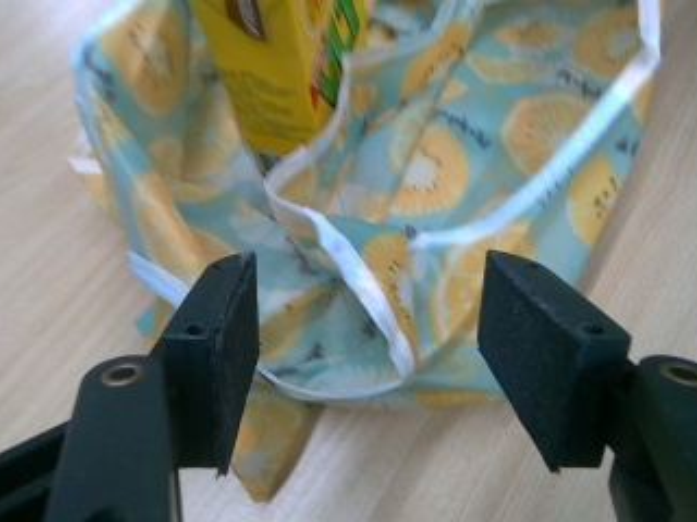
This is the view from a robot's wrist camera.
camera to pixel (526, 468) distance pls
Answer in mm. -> About 175 mm from the camera.
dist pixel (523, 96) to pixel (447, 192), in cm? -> approx 6 cm
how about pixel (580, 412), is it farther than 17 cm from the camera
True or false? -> false
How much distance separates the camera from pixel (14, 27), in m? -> Its depth is about 0.34 m.
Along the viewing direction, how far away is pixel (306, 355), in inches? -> It's about 7 in away.
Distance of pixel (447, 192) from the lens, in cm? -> Maybe 22 cm.
